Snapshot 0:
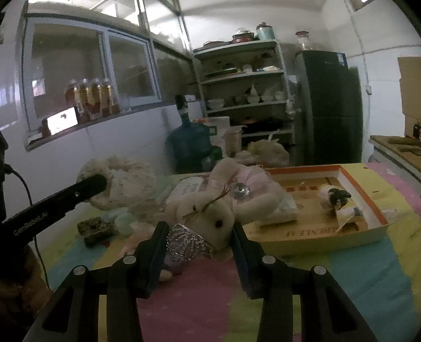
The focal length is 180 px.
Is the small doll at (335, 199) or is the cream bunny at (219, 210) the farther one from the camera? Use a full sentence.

Of the small doll at (335, 199) and the cream bunny at (219, 210), the one with the larger depth is the small doll.

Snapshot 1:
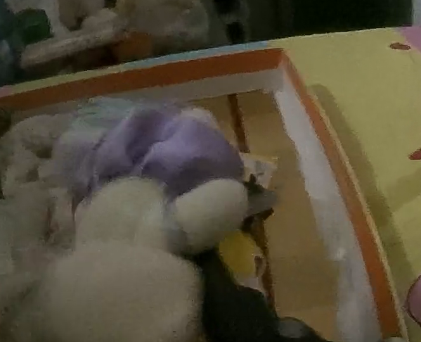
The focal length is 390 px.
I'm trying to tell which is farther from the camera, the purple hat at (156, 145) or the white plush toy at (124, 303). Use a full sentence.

Comparing the white plush toy at (124, 303) and the purple hat at (156, 145), the more distant object is the purple hat.

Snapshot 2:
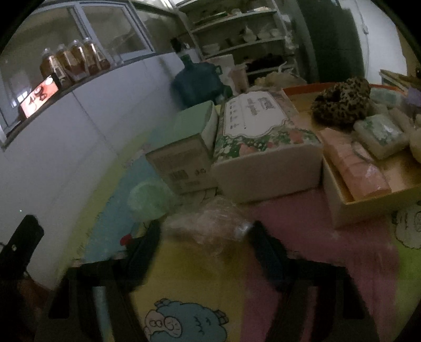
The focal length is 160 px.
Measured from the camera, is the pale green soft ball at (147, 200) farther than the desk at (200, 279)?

yes

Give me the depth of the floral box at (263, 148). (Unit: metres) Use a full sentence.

The distance from the camera to the floral box at (263, 148) is 0.101 m.

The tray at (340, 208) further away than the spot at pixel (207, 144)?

no

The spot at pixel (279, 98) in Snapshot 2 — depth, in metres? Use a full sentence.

The camera sees the spot at pixel (279, 98) in Snapshot 2 at a depth of 0.148 m.

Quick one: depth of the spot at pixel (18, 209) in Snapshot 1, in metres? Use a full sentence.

The z-distance from the camera to the spot at pixel (18, 209) in Snapshot 1 is 0.164 m.

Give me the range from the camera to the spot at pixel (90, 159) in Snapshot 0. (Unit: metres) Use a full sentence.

The camera's distance to the spot at pixel (90, 159) in Snapshot 0 comes out to 0.526 m.

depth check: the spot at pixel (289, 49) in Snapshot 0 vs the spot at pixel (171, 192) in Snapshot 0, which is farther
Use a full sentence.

Of the spot at pixel (289, 49) in Snapshot 0 and the spot at pixel (171, 192) in Snapshot 0, the one farther from the camera is the spot at pixel (289, 49) in Snapshot 0.

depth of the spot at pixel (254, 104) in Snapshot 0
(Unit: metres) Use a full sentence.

The z-distance from the camera to the spot at pixel (254, 104) in Snapshot 0 is 1.808 m.

